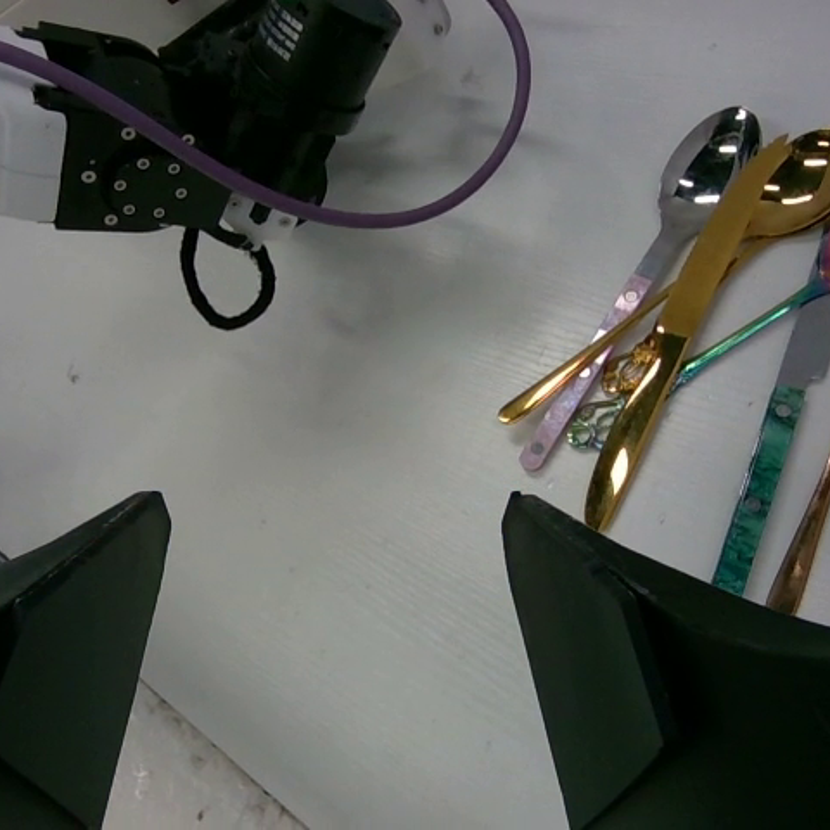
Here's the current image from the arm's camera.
If the image centre were the origin and the x-axis pointed right, would the silver spoon at [708, 161]'s x value be negative or positive?
positive
In top-left-origin pixel coordinates, would checking whether the y of the gold knife at [676, 338] exceeds the y of the gold spoon at [806, 175] return true?
yes
If the gripper's lateral error is its position minus the teal knife at [766, 453]'s, with rightward positive in the camera view, is that error negative or positive?
negative
Which way must the camera pan, right or left, for the gold spoon at [806, 175] to arrive at the middle of the frame?
right
Suppose a half-photo thumbnail must exclude the gold spoon at [806, 175]. Which half, left or right, should it show?
left
